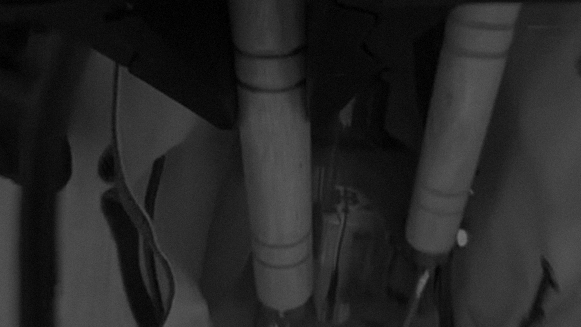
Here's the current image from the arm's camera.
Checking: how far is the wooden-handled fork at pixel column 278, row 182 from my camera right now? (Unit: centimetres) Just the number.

11.3

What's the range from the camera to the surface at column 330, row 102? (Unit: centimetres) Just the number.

9.1

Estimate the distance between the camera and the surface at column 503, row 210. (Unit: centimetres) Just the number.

14.8

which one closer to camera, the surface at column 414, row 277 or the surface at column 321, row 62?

surface at column 321, row 62

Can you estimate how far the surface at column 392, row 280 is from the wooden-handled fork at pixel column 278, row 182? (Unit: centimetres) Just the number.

7.3

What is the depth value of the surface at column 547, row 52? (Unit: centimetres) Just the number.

13.1

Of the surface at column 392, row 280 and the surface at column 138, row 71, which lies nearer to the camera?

surface at column 138, row 71

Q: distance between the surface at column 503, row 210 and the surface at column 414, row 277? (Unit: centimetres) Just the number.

3.7

